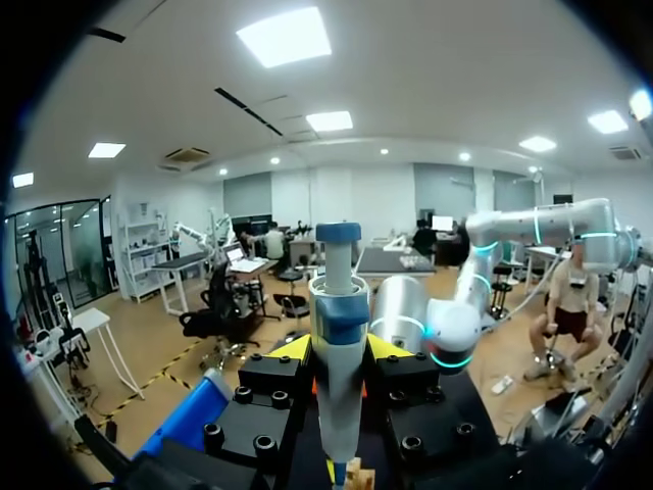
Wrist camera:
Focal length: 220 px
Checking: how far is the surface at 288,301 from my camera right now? About 1.83 m
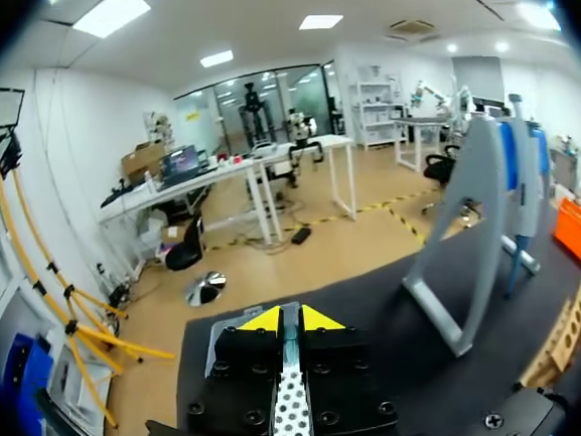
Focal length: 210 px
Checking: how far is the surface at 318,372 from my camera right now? About 0.06 m
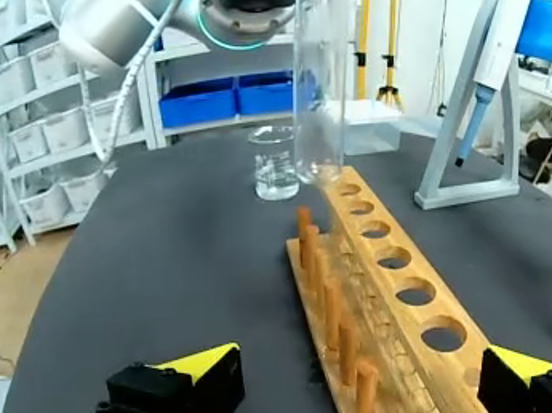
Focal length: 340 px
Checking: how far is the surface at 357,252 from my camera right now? About 0.20 m
